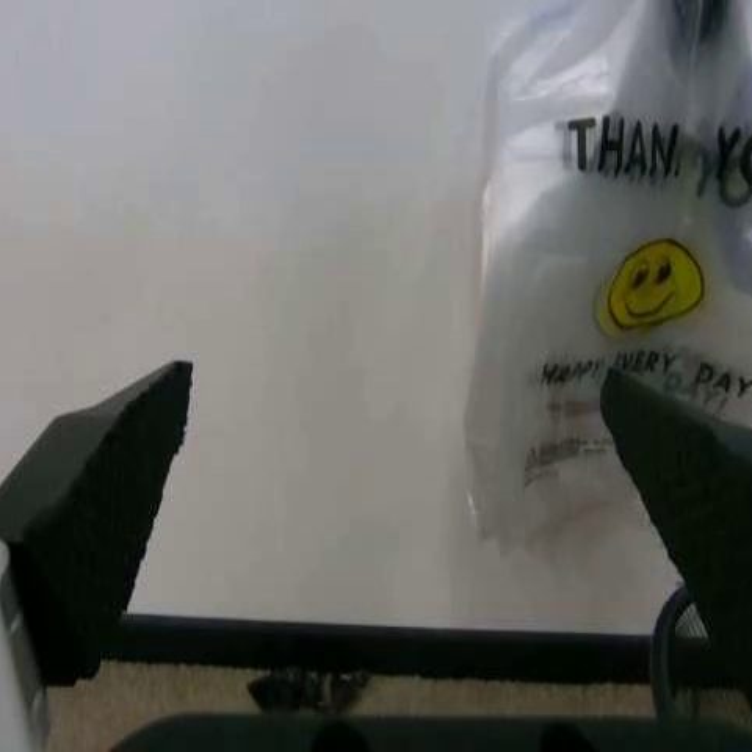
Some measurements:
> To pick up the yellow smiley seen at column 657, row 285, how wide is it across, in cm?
My estimate is 6.2 cm.
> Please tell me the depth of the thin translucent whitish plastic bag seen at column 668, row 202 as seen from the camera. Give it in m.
Approximately 0.415 m.
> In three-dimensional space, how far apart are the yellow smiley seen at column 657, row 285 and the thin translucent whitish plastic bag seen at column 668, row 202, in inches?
Around 2.0 in, point to point.
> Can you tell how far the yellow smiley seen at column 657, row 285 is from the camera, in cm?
I'd estimate 43.1 cm.
